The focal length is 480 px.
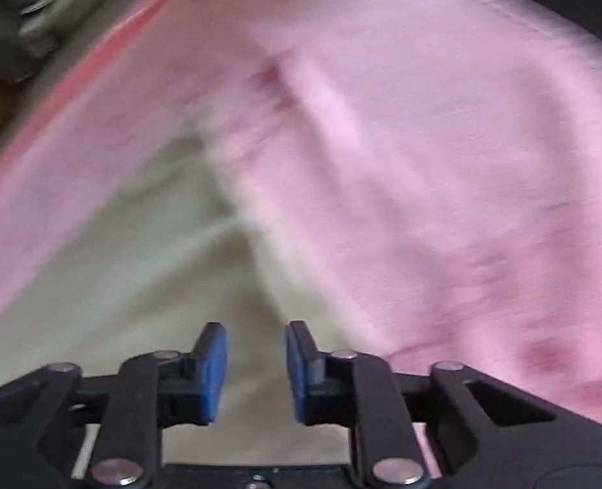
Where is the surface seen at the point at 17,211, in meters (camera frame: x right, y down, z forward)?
(-0.342, -0.037, 0.511)

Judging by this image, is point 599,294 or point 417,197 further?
point 417,197

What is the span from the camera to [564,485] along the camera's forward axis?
52 millimetres

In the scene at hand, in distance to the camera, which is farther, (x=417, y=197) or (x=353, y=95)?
(x=353, y=95)

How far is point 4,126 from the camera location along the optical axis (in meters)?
2.015

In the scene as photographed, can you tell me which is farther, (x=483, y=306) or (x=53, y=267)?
(x=53, y=267)

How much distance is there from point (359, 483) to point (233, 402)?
0.193 meters

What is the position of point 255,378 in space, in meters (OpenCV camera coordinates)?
(-0.022, 0.068, 0.237)

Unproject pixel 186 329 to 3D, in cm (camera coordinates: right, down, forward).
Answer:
(-6.7, 5.0, 27.3)

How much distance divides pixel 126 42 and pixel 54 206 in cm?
22.3

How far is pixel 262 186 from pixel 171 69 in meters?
0.212

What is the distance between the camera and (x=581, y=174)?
18.6cm

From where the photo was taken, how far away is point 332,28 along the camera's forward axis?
0.317 meters

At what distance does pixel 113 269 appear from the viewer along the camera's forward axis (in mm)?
340

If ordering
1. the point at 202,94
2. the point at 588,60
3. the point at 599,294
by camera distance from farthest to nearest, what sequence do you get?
the point at 202,94 → the point at 588,60 → the point at 599,294

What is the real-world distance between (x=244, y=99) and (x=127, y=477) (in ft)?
1.035

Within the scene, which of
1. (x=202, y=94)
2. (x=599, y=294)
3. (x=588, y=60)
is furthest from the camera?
(x=202, y=94)

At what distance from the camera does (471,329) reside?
0.190 metres

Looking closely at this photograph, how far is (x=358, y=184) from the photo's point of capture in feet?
0.829

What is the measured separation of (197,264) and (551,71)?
0.763 feet

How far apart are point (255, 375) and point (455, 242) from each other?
11.8cm

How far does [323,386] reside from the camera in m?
0.097

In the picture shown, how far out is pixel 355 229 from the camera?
0.243 m
